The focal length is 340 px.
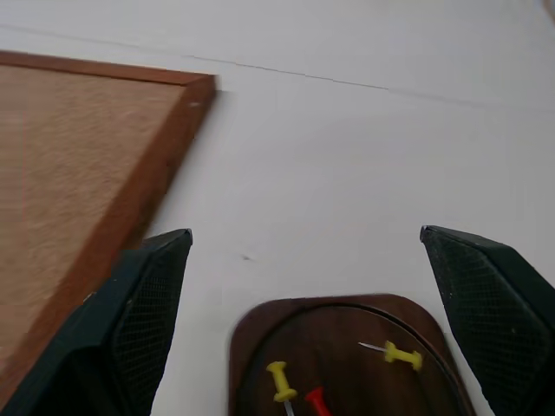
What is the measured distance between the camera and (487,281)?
0.07m

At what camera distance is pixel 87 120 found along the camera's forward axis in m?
0.22

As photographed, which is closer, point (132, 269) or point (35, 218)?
point (132, 269)

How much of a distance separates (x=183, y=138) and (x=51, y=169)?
77 mm

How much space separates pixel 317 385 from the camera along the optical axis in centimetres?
13.5

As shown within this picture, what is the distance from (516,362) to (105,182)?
7.52 inches

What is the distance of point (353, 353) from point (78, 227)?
5.59 inches

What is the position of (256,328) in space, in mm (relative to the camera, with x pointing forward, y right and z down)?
(145, -7, 51)

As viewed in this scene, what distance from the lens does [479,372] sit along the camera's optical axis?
0.08 meters

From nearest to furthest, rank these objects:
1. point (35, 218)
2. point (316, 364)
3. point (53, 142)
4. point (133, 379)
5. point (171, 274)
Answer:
1. point (133, 379)
2. point (171, 274)
3. point (316, 364)
4. point (35, 218)
5. point (53, 142)

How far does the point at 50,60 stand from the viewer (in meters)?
0.27

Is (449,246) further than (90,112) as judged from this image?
No

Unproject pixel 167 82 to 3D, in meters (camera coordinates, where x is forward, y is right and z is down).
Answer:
(0.254, -0.079, -0.094)

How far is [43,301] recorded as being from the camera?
0.467 feet

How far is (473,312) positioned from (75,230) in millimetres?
169

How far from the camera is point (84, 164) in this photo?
197 millimetres

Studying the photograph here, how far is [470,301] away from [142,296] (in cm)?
7.4

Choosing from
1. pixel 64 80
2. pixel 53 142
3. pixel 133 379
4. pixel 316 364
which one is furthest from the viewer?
pixel 64 80

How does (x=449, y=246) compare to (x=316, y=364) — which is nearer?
(x=449, y=246)

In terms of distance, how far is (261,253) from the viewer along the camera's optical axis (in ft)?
0.58

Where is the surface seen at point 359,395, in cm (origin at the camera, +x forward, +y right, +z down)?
(13.3, 3.4, 7.4)

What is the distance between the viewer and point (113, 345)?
0.192 ft

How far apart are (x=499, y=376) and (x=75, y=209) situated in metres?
0.18
